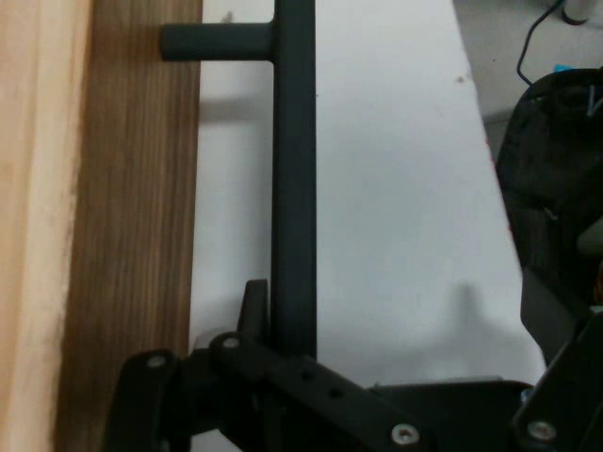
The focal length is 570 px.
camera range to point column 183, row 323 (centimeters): 23.0
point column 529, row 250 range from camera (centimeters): 59.4
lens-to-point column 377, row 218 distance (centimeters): 24.2
